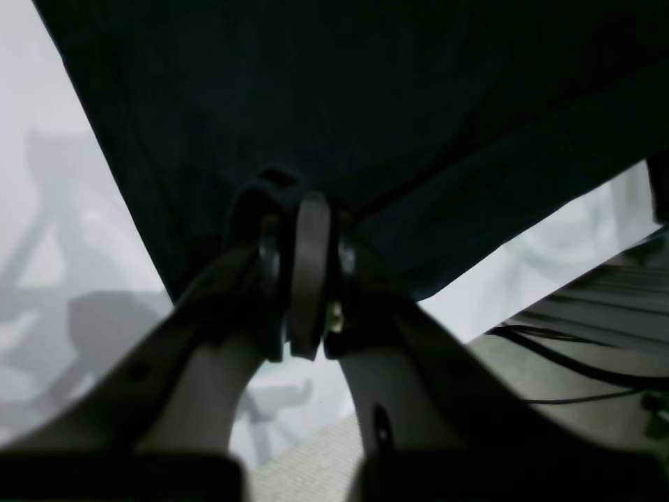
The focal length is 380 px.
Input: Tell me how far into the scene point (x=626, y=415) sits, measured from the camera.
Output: ~137.4cm
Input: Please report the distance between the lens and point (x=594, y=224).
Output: ~34.7cm
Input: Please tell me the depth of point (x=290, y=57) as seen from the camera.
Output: ~24.0cm
